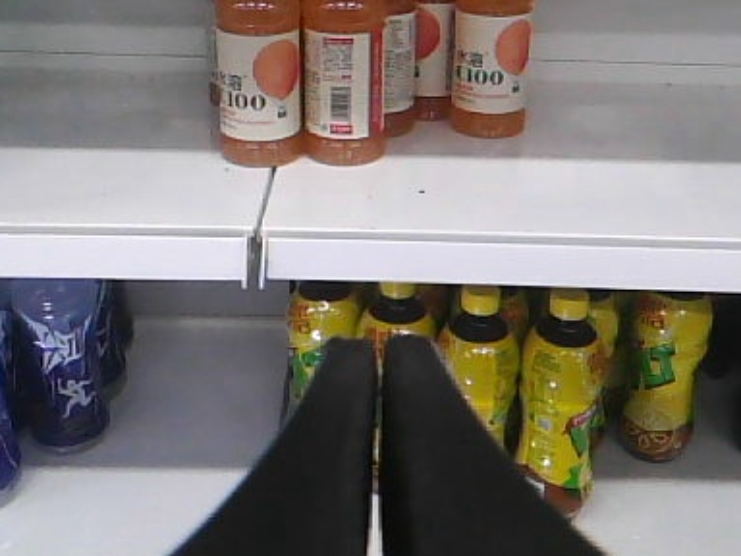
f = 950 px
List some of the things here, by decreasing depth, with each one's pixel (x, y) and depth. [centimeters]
- yellow bottle: [670, 331], 82.4 cm
- yellow bottle: [319, 311], 80.4 cm
- yellow bottle: [603, 304], 78.7 cm
- yellow bottle: [396, 309], 77.9 cm
- yellow bottle: [479, 350], 75.4 cm
- yellow bottle: [564, 356], 74.9 cm

